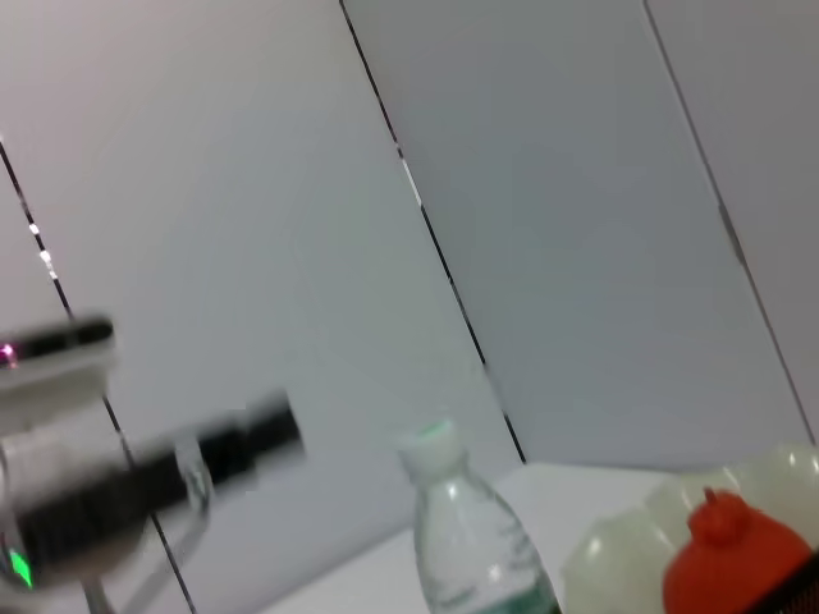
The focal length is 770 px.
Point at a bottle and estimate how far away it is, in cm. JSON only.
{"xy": [467, 536], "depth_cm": 36.8}
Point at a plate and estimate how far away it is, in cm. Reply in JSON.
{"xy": [627, 549], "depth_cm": 50.1}
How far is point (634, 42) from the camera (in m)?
0.603
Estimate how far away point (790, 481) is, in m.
0.493
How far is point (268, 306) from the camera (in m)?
0.867
